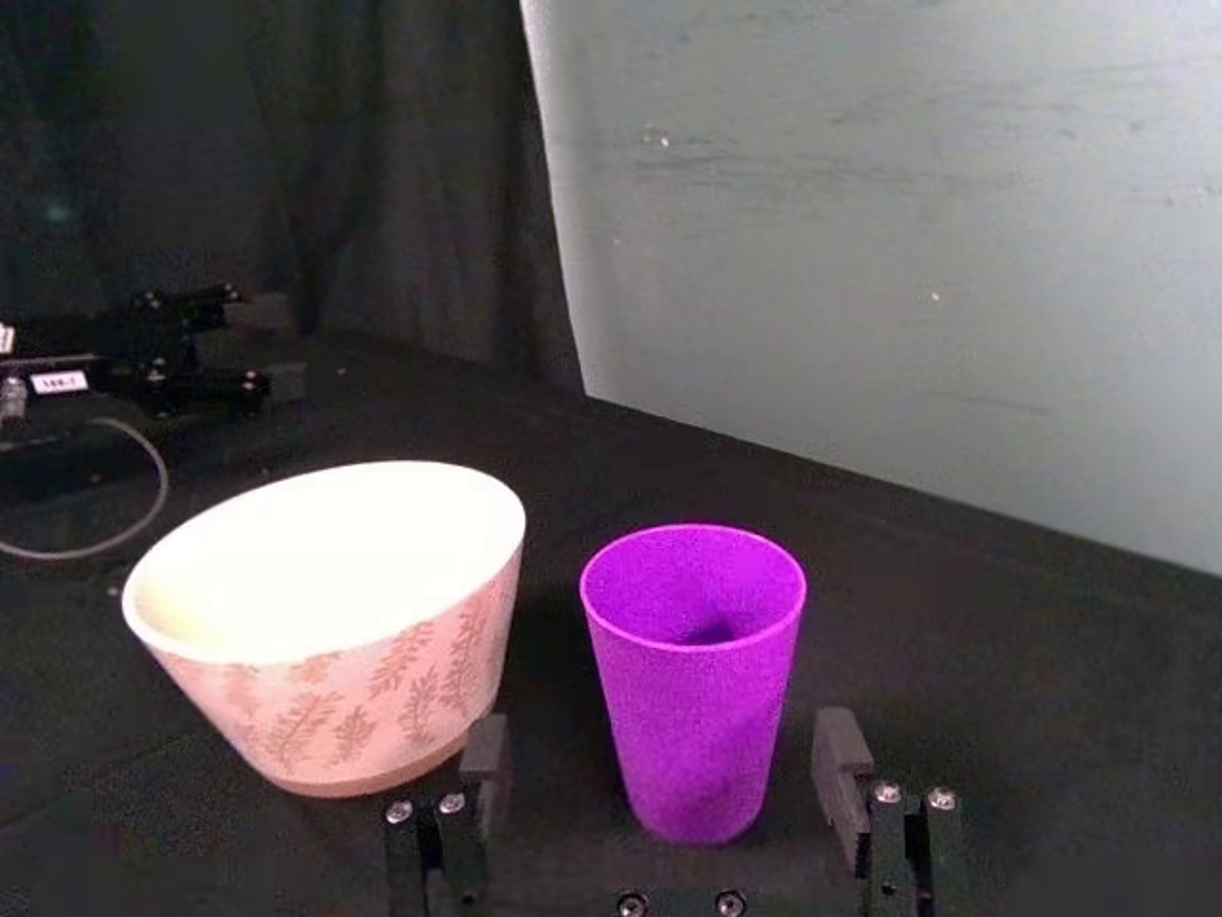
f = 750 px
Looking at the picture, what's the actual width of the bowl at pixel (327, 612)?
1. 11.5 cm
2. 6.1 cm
1.

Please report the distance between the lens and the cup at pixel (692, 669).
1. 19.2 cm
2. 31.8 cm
1.

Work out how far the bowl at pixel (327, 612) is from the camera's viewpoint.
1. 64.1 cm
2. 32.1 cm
2.

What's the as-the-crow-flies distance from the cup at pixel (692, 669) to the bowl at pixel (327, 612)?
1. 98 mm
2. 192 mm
2.

